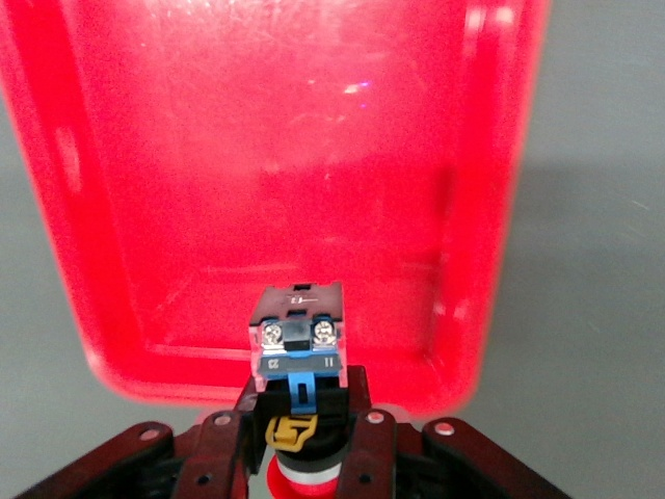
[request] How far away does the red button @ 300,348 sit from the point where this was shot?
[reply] approximately 126 mm
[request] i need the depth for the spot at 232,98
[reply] approximately 226 mm
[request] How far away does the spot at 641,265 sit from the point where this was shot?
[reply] approximately 248 mm
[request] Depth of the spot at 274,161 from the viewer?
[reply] approximately 239 mm
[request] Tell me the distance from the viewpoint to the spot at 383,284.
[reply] approximately 266 mm
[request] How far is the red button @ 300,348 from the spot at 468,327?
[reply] approximately 159 mm
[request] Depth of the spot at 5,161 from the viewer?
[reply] approximately 252 mm
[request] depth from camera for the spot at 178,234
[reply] approximately 262 mm
